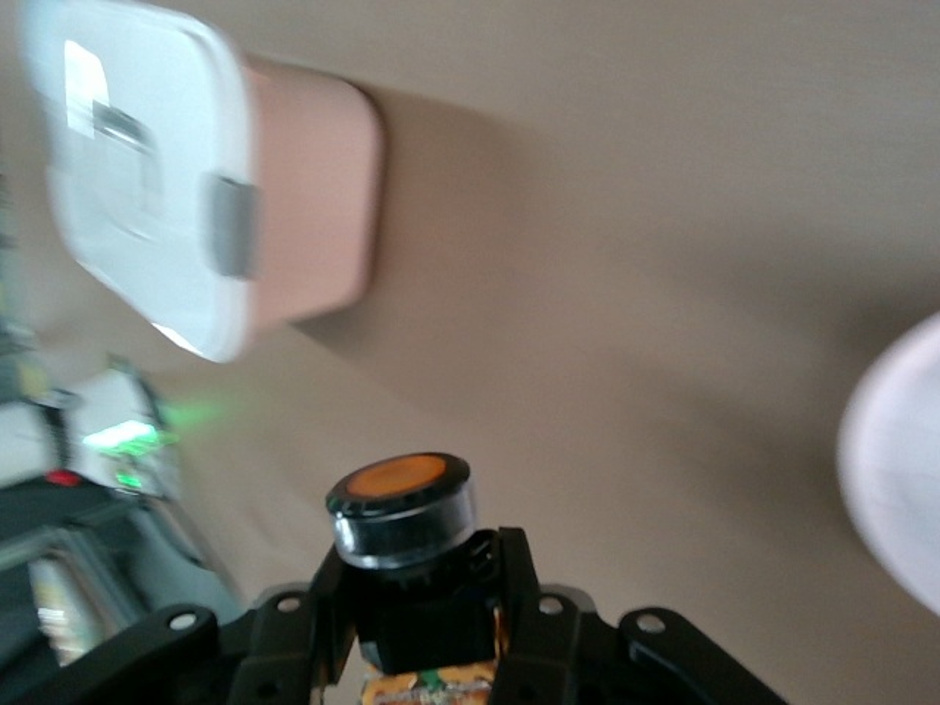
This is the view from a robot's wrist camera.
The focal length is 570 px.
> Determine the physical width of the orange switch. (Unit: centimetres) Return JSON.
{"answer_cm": 3.4}
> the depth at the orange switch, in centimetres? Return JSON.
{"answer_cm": 12.6}
